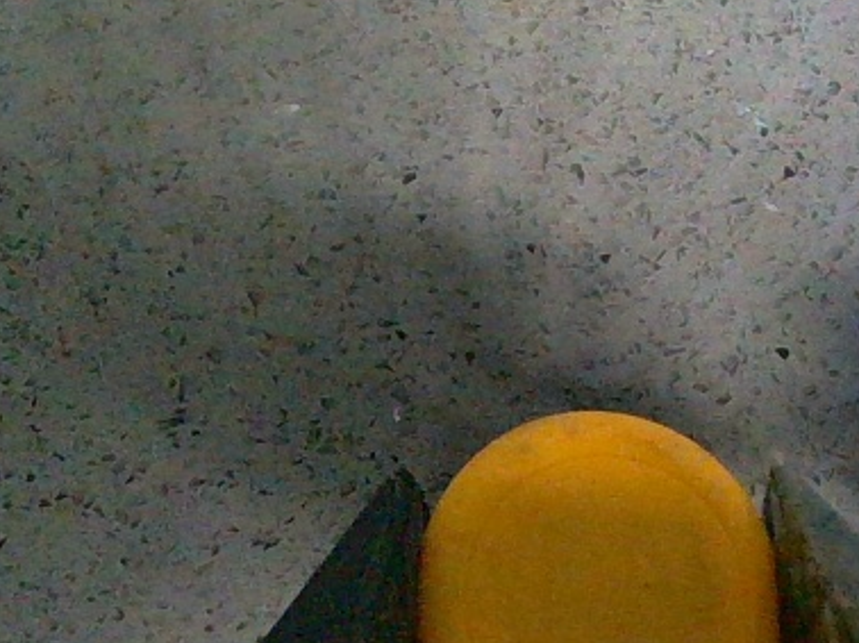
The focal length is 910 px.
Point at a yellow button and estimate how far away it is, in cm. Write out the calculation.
Pixel: (598, 607)
Edges: (419, 611), (776, 611)
Span in the image = 776 - 419 = 357 px
Actual span ~ 3.5 cm
Distance = focal length * actual span / span in the image = 910 * 3.5 / 357 = 8.9 cm
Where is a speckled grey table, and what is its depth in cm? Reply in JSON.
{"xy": [346, 94], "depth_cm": 19.9}
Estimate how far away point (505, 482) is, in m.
0.091
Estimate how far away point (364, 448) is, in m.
0.173
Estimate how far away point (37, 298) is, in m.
0.182
